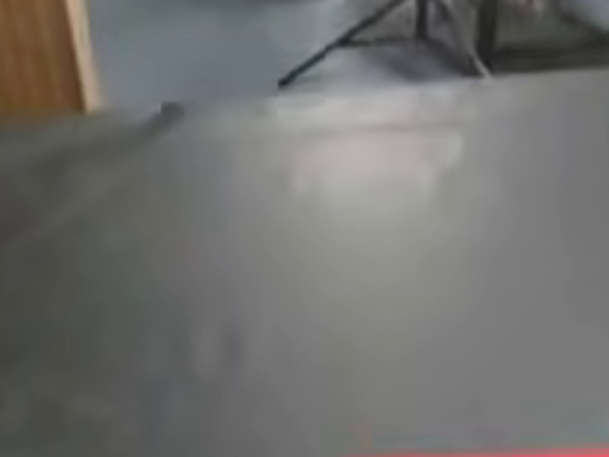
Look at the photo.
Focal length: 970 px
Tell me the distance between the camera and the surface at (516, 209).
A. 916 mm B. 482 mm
B.
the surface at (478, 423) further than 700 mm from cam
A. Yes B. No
B.
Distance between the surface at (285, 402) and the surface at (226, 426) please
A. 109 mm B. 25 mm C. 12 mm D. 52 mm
B.
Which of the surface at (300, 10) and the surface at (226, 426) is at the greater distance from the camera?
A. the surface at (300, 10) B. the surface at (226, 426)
A.
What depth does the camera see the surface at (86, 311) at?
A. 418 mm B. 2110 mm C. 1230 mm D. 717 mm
A.
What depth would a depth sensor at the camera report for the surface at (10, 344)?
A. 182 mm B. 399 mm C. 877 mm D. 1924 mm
B.
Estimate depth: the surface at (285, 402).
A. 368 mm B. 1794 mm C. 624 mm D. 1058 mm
A.
